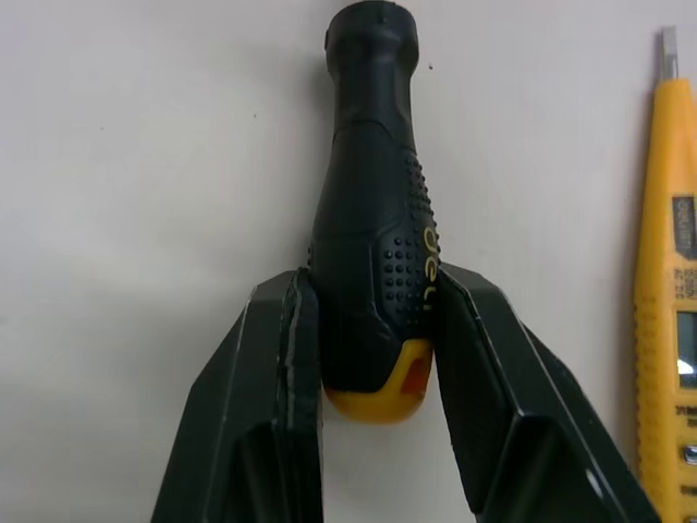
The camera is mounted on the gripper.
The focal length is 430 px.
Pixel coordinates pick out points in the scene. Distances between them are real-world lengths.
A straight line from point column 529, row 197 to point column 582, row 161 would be 1.9 centimetres long.
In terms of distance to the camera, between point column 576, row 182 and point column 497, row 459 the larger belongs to point column 576, row 182.
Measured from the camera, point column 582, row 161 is 11.6 centimetres away.
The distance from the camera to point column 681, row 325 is 10.3 centimetres.
